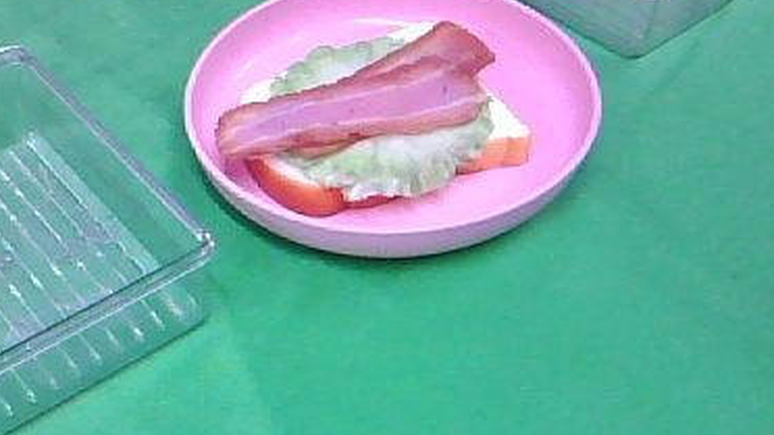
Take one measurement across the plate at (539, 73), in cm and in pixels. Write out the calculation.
Actual span ≈ 20.6 cm
Edge pixels: (186, 115), (600, 115)
Apparent span = 600 - 186 = 414 px
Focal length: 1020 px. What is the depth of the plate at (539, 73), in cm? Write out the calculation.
Distance from the camera = focal length × actual span / apparent span = 1020 × 20.6 / 414 = 50.8 cm
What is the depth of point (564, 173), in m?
0.480
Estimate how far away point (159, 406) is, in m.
0.441
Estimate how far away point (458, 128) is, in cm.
51.0
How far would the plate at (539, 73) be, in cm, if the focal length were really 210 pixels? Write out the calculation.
Distance from the camera = focal length × actual span / apparent span = 210 × 20.6 / 414 = 10.4 cm
